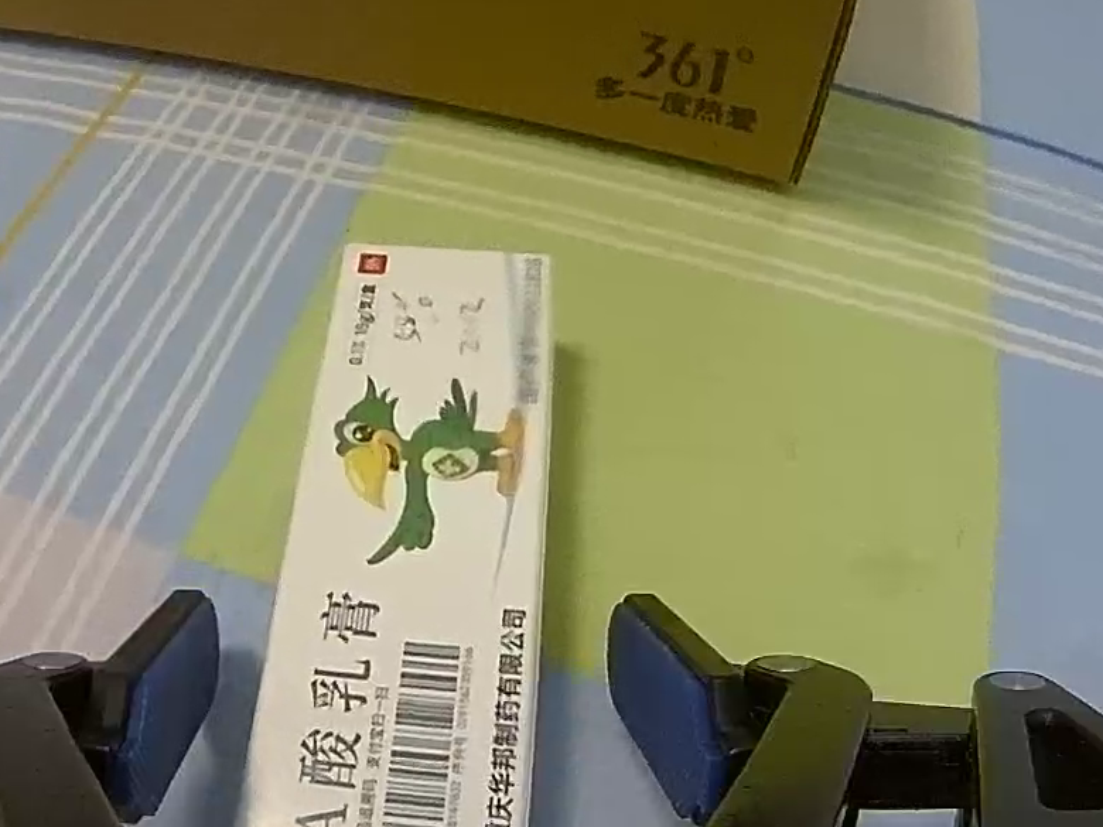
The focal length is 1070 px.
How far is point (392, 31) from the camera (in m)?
0.239
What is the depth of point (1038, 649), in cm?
16.9
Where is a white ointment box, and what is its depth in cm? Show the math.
Location: (443, 488)
Opposite edges: (280, 570), (543, 587)
Span in the image = √((543 - 280)² + (587 - 570)²) = 264 px
Real span ≈ 3.4 cm
Distance = focal length · real span / span in the image = 1070 · 3.4 / 264 = 13.8 cm
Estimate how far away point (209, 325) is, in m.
0.218
